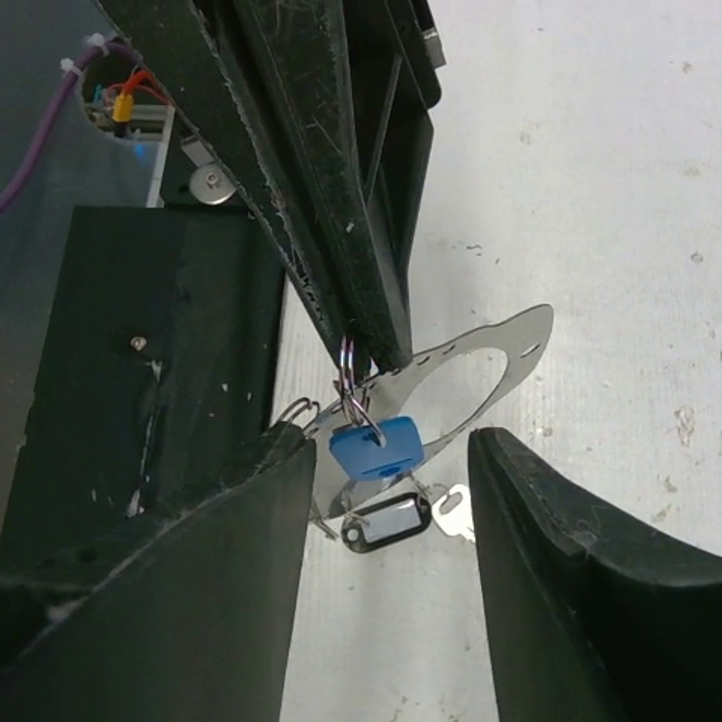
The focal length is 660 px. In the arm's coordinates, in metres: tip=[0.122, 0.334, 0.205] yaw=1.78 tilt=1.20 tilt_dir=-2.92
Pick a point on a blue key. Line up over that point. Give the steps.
Blue key: pixel (372, 462)
Going straight down, the gripper lands at: (389, 444)
Error right in the picture ~ -0.004 m
Error up in the picture ~ -0.004 m
Picture right, in the arm's axes = (cos(yaw), sin(yaw)) = (cos(1.78), sin(1.78)) = (-0.208, 0.978)
Picture up, in the arm's axes = (-sin(yaw), cos(yaw)) = (-0.978, -0.208)
Move = error right * picture right + error up * picture up = -0.004 * (-0.208, 0.978) + (-0.004) * (-0.978, -0.208) = (0.005, -0.003) m
Target = tip + move = (0.122, 0.334) + (0.005, -0.003) = (0.127, 0.331) m
Distance to move = sqrt(0.005**2 + (-0.003)**2) = 0.006 m
Lined up already (within 0.02 m)? 0.006 < 0.02, so yes
